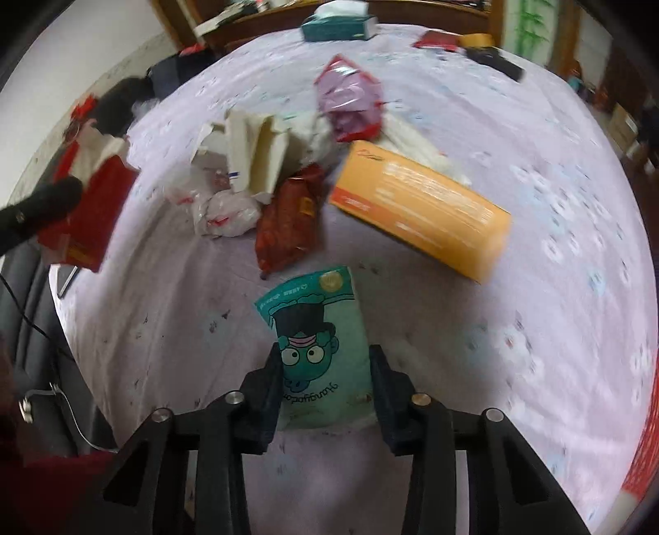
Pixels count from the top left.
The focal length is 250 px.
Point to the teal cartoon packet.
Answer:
321,329
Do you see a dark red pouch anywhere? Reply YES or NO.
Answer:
YES.
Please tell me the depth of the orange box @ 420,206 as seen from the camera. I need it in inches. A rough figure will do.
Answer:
5 in.
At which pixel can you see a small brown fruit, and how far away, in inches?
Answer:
No small brown fruit in this image.
